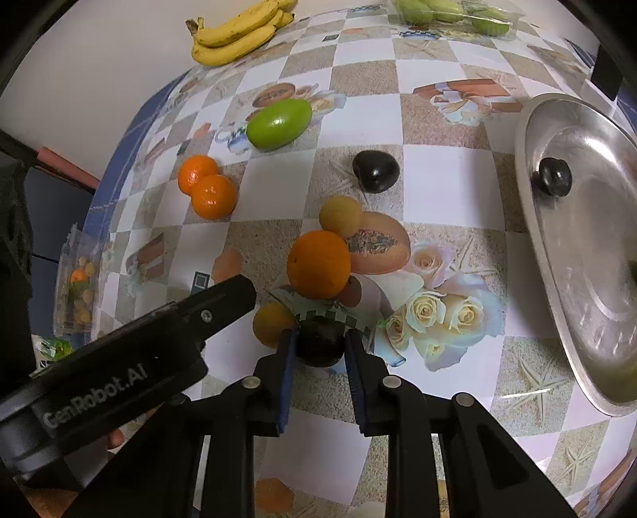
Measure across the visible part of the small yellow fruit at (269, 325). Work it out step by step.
Physical size ≈ 2.5 cm
Opposite edges: (257, 339), (286, 307)
Size in the image = √((286 - 257)² + (339 - 307)²) = 43 px
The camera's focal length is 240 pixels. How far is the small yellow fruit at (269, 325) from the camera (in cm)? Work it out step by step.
Distance from the camera = focal length · physical size / size in the image = 240 · 2.5 / 43 = 14.0 cm
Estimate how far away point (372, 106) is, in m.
0.160
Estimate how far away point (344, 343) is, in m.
0.114
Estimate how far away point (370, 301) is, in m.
0.133
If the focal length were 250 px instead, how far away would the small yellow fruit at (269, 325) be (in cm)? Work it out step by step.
Distance from the camera = focal length · physical size / size in the image = 250 · 2.5 / 43 = 14.5 cm
